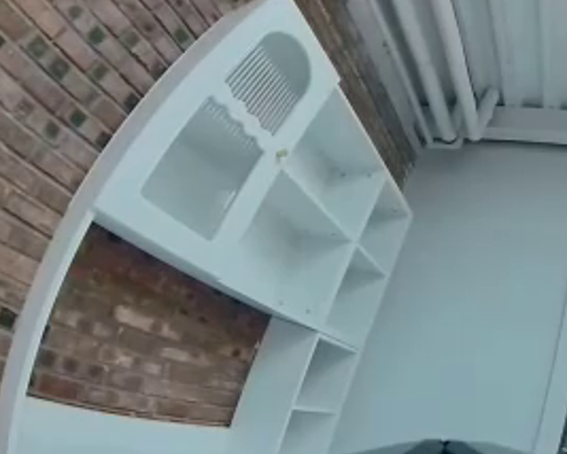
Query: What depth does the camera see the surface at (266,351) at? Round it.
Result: That's 44 in.
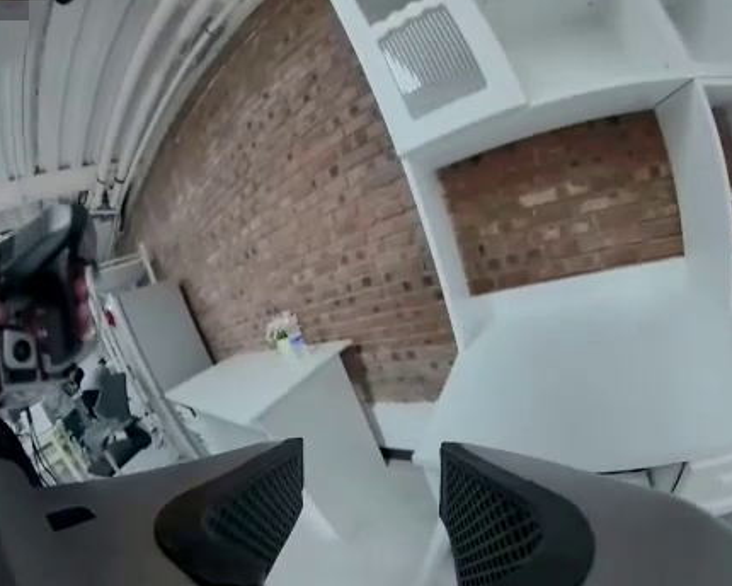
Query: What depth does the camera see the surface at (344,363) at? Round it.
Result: That's 53 in.
